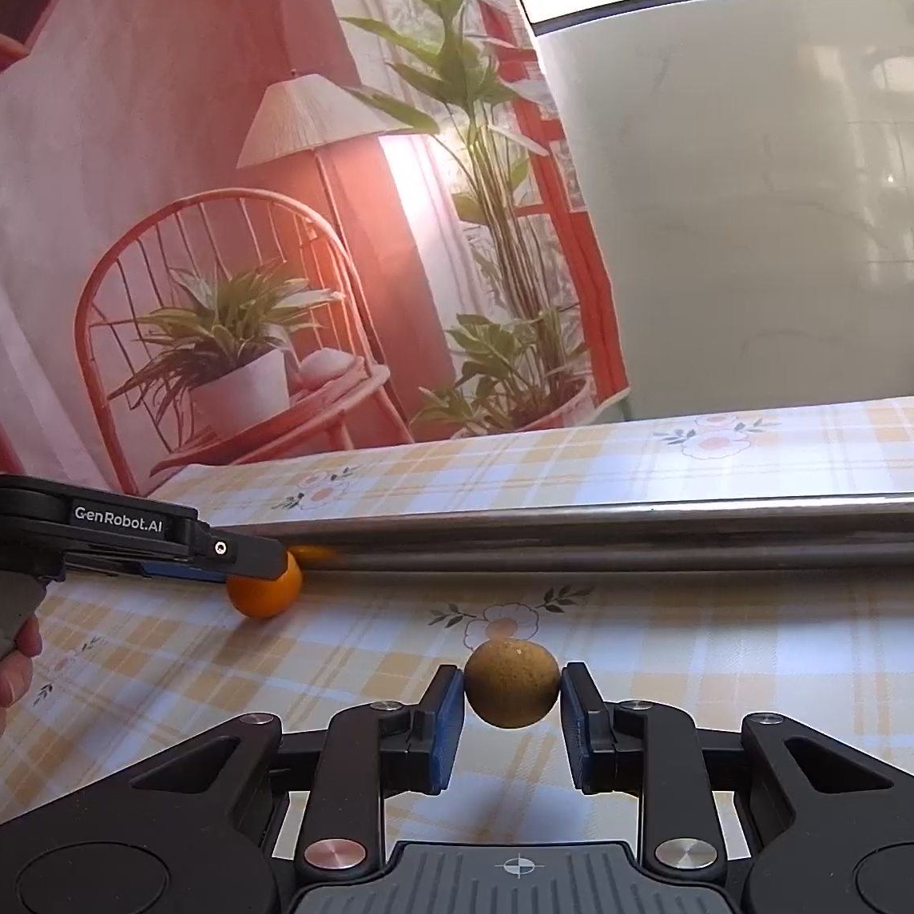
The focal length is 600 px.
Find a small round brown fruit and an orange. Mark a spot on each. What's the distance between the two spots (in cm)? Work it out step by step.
Small round brown fruit: at (511, 683), depth ≈ 12.9 cm
Orange: at (264, 595), depth ≈ 27.5 cm
Difference in the image plane ≈ 12.1 cm
Depth difference = 27.5 - 12.9 = 14.6 cm
Total distance = sqrt(difference in the image plane^2 + depth difference^2) = sqrt(12.1^2 + 14.6^2) = 19.0 cm
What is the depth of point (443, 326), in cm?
88.6
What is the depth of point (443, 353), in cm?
90.1
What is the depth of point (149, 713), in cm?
25.1
